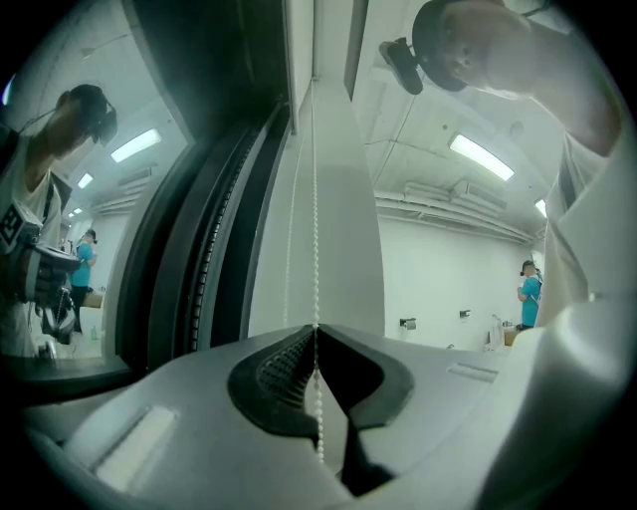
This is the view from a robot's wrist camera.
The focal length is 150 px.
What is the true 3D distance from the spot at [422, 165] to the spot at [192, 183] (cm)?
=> 228 cm
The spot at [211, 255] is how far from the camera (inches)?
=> 7 in
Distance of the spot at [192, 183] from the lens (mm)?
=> 204 mm
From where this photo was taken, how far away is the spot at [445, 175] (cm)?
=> 157 cm
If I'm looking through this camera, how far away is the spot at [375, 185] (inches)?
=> 79 in
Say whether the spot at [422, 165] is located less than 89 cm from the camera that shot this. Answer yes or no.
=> no
